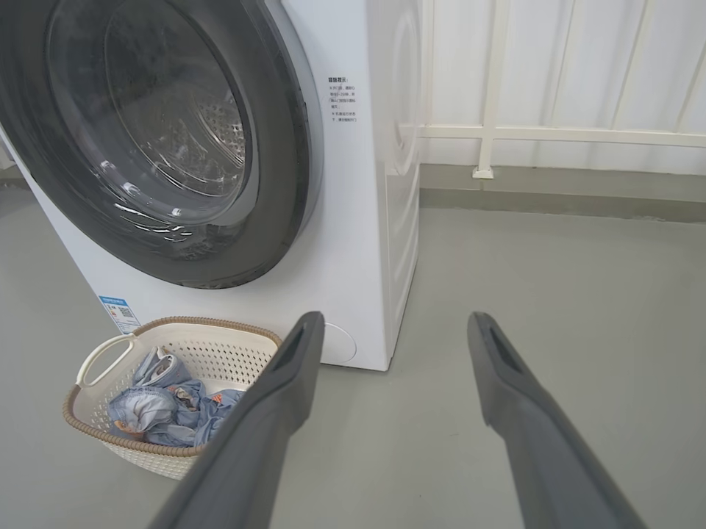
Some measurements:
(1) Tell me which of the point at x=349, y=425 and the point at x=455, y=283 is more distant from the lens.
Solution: The point at x=455, y=283.
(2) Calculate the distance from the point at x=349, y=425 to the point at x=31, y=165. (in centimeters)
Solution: Approximately 61.1 centimetres.
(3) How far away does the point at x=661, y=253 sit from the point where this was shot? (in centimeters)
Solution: Approximately 89.3 centimetres.
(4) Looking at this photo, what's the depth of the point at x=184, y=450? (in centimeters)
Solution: Approximately 43.4 centimetres.
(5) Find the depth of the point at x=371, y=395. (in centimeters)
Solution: Approximately 63.2 centimetres.
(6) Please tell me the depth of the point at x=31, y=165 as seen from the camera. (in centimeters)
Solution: Approximately 54.4 centimetres.
